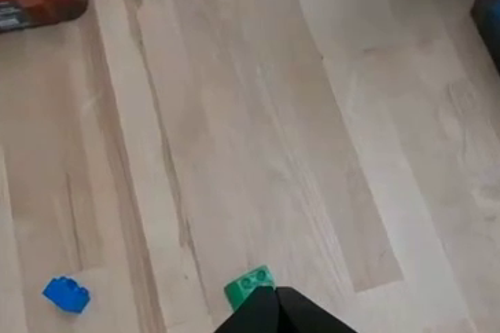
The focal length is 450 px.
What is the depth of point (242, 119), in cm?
48.6
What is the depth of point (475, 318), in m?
0.410
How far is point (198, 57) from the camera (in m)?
0.513
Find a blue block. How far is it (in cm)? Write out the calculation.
Location: (66, 295)
Endpoints: (50, 283), (84, 306)
Size in pixels = √((84 − 50)² + (306 − 283)²) = 41 px
True size ≈ 3.9 cm
Distance from the camera = focal length × true size / size in pixels = 450 × 3.9 / 41 = 42.8 cm
